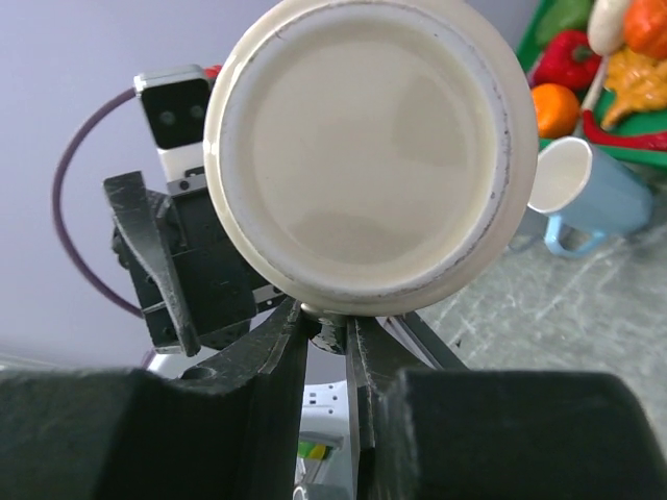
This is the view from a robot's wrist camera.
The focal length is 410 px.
| the point at (63, 277) depth estimate (inches) | 28 |
| the point at (282, 461) depth (inches) | 3 |
| depth reading for the point at (581, 208) (inches) | 16 |
| estimated depth of the point at (455, 50) (inches) | 3 |
